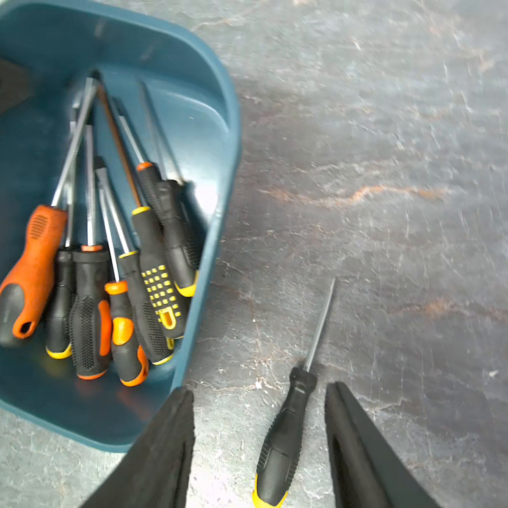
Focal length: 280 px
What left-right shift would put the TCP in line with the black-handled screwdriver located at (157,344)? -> 7.4 cm left.
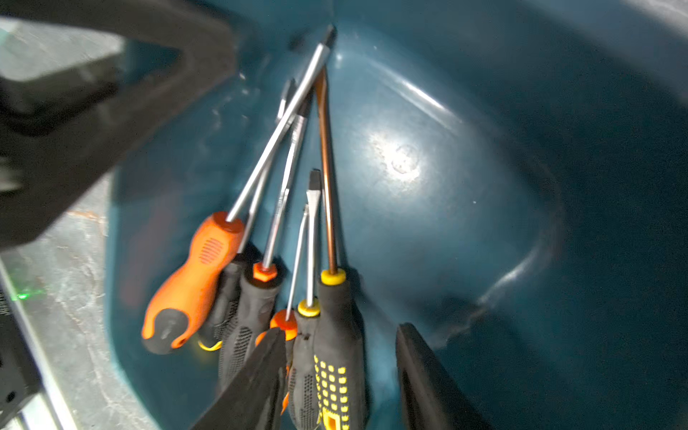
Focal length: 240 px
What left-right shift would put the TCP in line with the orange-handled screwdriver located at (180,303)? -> 8.9 cm left.
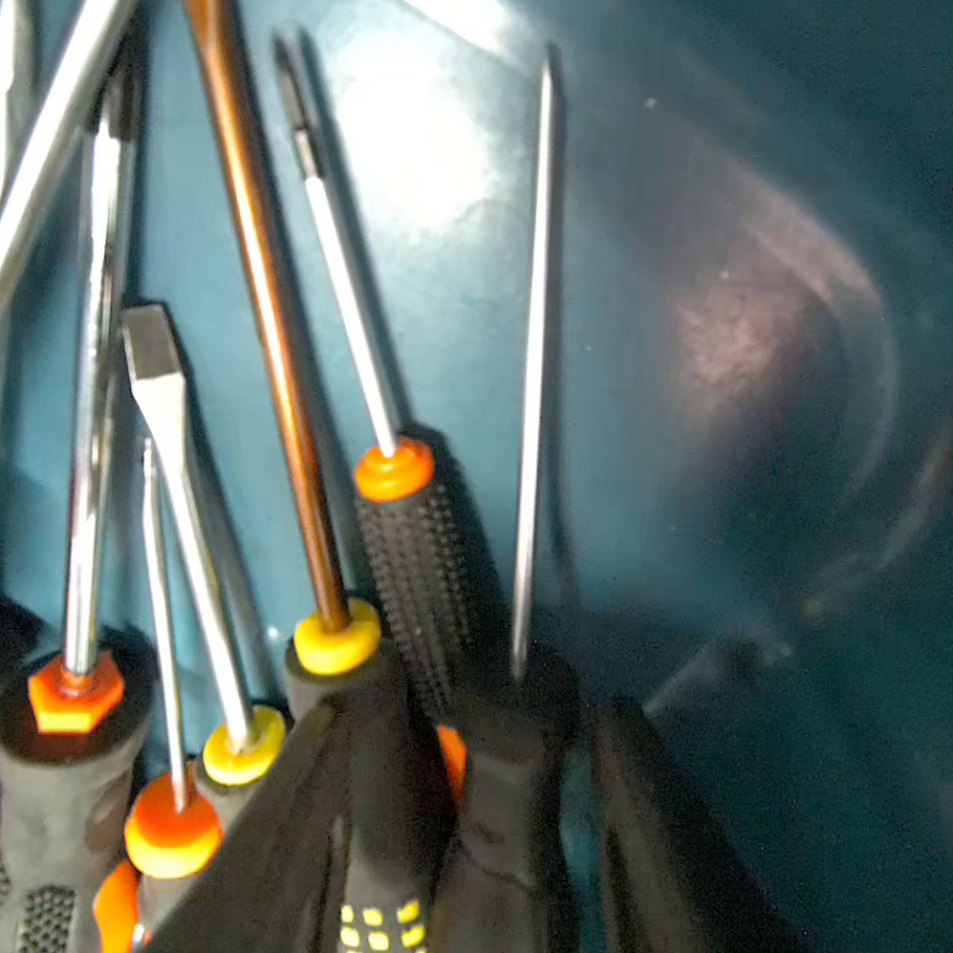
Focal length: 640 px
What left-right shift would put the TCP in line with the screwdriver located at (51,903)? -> 7.4 cm left.
